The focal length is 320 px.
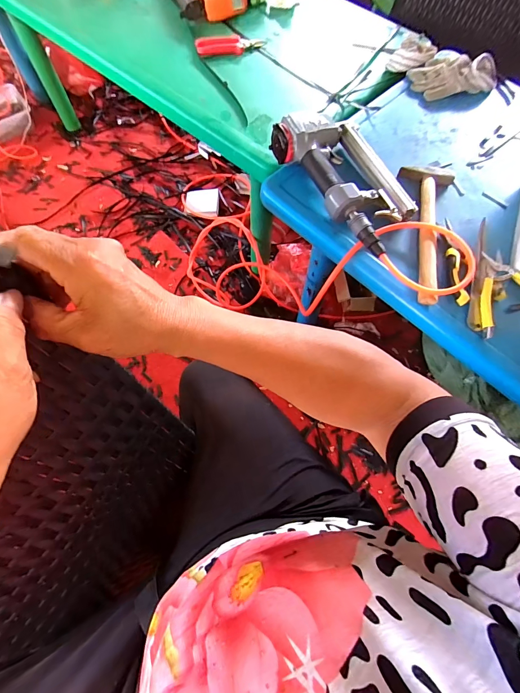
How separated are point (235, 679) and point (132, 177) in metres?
1.481

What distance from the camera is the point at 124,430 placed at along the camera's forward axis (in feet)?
1.127

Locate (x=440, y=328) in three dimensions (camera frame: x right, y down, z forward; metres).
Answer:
(0.272, -0.027, 0.487)

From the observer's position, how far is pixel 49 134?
1.374 m

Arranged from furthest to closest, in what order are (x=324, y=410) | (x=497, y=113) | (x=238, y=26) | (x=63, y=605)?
(x=238, y=26) > (x=497, y=113) > (x=63, y=605) > (x=324, y=410)

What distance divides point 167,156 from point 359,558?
60.31 inches

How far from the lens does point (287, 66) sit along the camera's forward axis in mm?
752

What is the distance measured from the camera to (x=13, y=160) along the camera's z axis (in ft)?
4.158

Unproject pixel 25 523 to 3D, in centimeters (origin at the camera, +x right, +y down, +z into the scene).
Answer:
(-20.7, 15.6, 28.3)

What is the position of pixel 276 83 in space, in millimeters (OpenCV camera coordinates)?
(37, -579, 715)

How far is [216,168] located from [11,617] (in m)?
1.427

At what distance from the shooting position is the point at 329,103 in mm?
687

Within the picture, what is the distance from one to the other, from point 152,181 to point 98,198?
0.214 meters

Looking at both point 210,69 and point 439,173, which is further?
point 210,69

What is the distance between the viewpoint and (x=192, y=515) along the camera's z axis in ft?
1.472

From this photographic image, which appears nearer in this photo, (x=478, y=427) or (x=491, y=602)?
(x=491, y=602)

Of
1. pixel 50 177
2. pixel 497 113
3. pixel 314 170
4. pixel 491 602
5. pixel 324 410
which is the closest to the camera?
pixel 491 602

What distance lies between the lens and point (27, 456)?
260mm

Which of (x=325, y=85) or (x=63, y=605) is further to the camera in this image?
(x=325, y=85)

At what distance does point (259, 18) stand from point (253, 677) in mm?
1187

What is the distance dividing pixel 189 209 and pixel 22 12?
616 mm

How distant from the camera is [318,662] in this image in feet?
0.633

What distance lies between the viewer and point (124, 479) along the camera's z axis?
0.375m
